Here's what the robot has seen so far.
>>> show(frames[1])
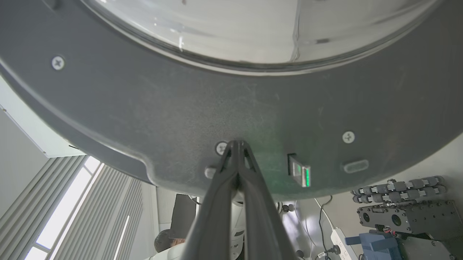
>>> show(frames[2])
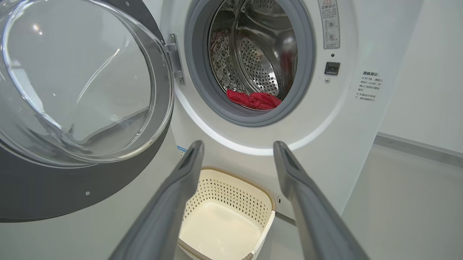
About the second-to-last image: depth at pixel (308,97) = 11.7 cm.
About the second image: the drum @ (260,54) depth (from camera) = 70.3 cm.
